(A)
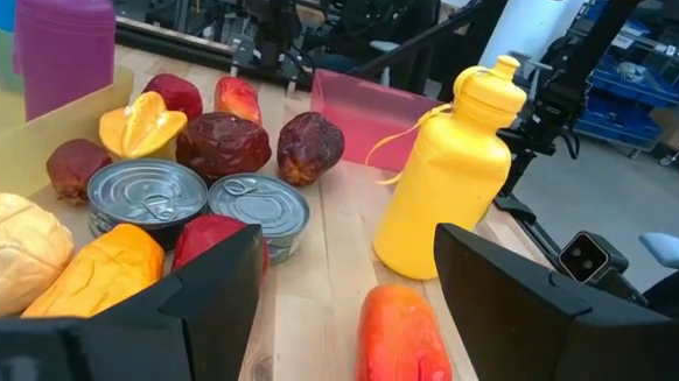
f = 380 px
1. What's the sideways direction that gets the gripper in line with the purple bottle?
left
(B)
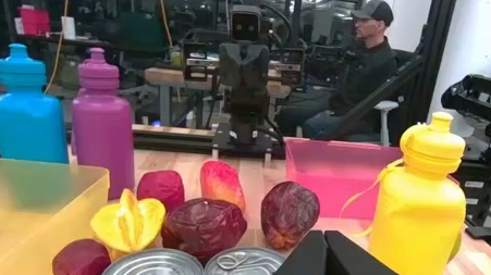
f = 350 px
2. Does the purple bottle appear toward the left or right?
left
